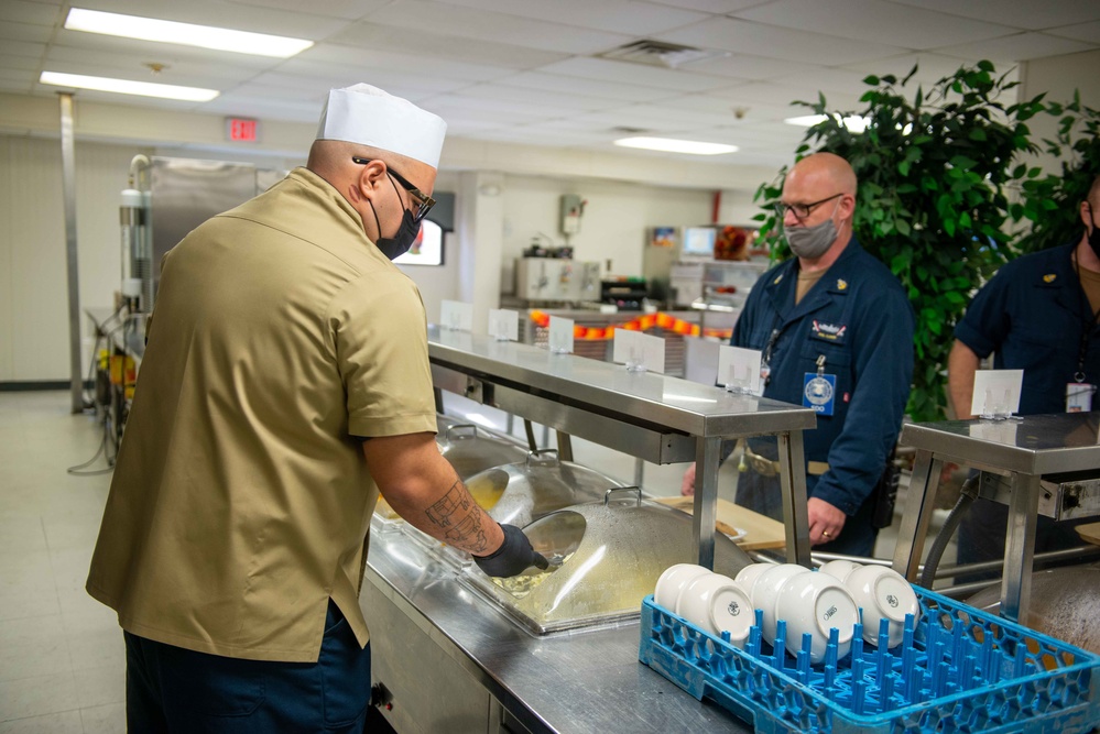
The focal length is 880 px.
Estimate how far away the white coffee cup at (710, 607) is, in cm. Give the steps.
Endpoints: (683, 588), (754, 623)
True size ≈ 11.9 cm
Apparent size = √((754 − 683)² + (623 − 588)²) = 79 px
Depth = focal length × true size ÷ apparent size = 880 × 11.9 ÷ 79 = 132.6 cm
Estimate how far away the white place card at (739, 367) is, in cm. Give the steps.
Endpoints: (739, 347), (739, 393)
True size ≈ 9.5 cm
Apparent size = 393 − 347 = 46 px
Depth = focal length × true size ÷ apparent size = 880 × 9.5 ÷ 46 = 181.7 cm
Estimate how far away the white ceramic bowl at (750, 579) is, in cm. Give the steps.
Endpoints: (774, 563), (748, 595)
True size ≈ 6.8 cm
Apparent size = √((774 − 748)² + (595 − 563)²) = 41 px
Depth = focal length × true size ÷ apparent size = 880 × 6.8 ÷ 41 = 146.0 cm
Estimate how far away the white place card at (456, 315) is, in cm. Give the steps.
Endpoints: (440, 315), (472, 315)
True size ≈ 10.9 cm
Apparent size = 472 − 440 = 32 px
Depth = focal length × true size ÷ apparent size = 880 × 10.9 ÷ 32 = 299.8 cm
